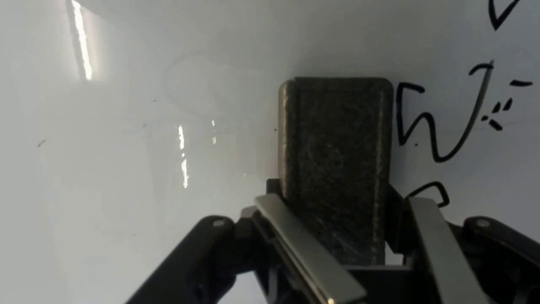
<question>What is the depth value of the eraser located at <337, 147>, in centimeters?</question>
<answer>It's roughly 13.9 cm from the lens.</answer>
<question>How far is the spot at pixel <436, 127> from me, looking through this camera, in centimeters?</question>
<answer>Its depth is about 17.3 cm.</answer>
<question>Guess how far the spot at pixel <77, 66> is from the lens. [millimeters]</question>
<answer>Depth: 164 mm.</answer>
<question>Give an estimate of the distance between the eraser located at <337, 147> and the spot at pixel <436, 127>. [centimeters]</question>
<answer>My estimate is 7.2 cm.</answer>
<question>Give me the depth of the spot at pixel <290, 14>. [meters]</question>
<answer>About 0.158 m.</answer>
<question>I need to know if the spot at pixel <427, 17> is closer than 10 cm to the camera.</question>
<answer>No</answer>
